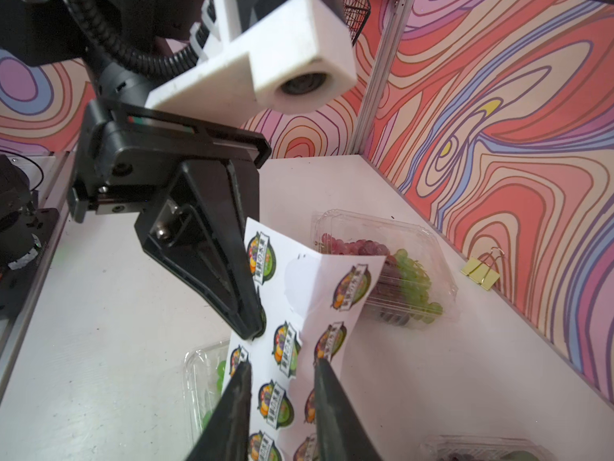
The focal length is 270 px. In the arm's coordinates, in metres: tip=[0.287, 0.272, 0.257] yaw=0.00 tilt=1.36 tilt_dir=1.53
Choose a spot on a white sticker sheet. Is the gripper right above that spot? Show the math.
White sticker sheet: at (312, 287)
Where the gripper would land: (267, 423)
Error right in the image ≈ 0.008 m
Error up in the image ≈ 0.026 m
Image right, in the arm's axes = (cos(yaw), sin(yaw)) = (cos(0.00), sin(0.00)) = (1.000, 0.000)
Image up, in the arm's axes = (-sin(yaw), cos(yaw)) = (0.000, 1.000)
Move = error right × image right + error up × image up = 0.008 × (1.000, 0.000) + 0.026 × (0.000, 1.000) = (0.008, 0.026) m
Target = tip + move = (0.287, 0.272) + (0.008, 0.026) = (0.295, 0.298) m
Distance to move = √(0.008² + 0.026²) = 0.027 m
Lined up (within 0.02 m)? 0.027 ≥ 0.02, so no
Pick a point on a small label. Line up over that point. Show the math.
Small label: at (278, 392)
Where the gripper would land: (267, 423)
Error right in the image ≈ 0.003 m
Error up in the image ≈ 0.008 m
Image right, in the arm's axes = (cos(yaw), sin(yaw)) = (cos(0.00), sin(0.00)) = (1.000, 0.000)
Image up, in the arm's axes = (-sin(yaw), cos(yaw)) = (0.000, 1.000)
Move = error right × image right + error up × image up = 0.003 × (1.000, 0.000) + 0.008 × (0.000, 1.000) = (0.003, 0.008) m
Target = tip + move = (0.287, 0.272) + (0.003, 0.008) = (0.290, 0.280) m
Distance to move = √(0.003² + 0.008²) = 0.009 m
Lined up to begin with (within 0.02 m)? 0.009 < 0.02, so yes
